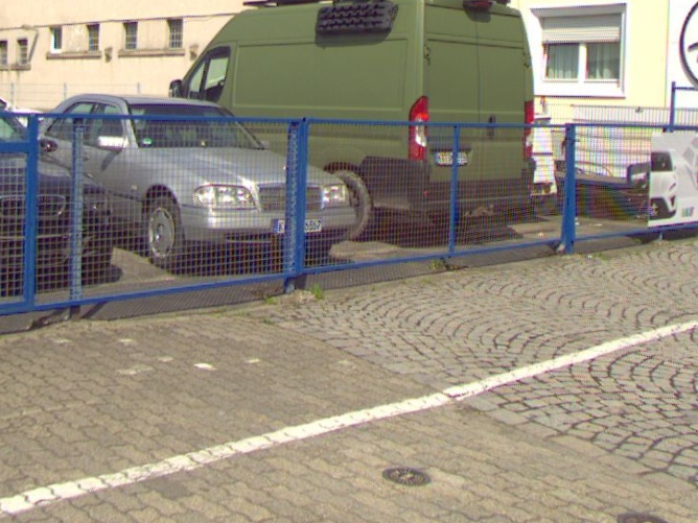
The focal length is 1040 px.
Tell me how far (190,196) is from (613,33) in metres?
15.0

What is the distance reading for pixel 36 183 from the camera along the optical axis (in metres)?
5.90

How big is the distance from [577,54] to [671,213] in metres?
10.6

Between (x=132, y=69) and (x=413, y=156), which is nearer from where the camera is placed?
(x=413, y=156)

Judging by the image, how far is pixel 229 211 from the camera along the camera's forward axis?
8199mm

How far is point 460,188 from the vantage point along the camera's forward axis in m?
9.23

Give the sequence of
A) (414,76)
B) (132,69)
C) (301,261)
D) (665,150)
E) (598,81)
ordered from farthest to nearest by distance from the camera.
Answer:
(132,69) > (598,81) > (665,150) > (414,76) > (301,261)

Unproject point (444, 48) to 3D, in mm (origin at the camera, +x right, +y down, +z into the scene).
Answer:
(940, -2057, 10484)

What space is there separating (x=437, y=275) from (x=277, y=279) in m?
1.49

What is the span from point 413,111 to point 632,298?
116 inches

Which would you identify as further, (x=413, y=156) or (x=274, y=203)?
(x=413, y=156)

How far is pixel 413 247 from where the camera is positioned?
10426 millimetres

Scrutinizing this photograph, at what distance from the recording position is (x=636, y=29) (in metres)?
20.8

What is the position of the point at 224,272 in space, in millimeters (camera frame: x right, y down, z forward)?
(-1045, 93, 8635)

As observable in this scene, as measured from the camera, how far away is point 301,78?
11.3 m

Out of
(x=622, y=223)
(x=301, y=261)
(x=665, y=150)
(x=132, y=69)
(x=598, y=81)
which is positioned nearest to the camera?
(x=301, y=261)

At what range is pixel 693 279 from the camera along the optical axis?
956 cm

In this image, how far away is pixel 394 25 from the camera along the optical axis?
1039cm

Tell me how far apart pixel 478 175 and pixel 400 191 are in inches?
44.3

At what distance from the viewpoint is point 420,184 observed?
10.3 meters

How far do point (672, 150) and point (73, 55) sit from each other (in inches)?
986

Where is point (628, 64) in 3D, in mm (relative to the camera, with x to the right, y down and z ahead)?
(5362, -3741, 21013)

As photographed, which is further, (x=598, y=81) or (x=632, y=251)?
(x=598, y=81)
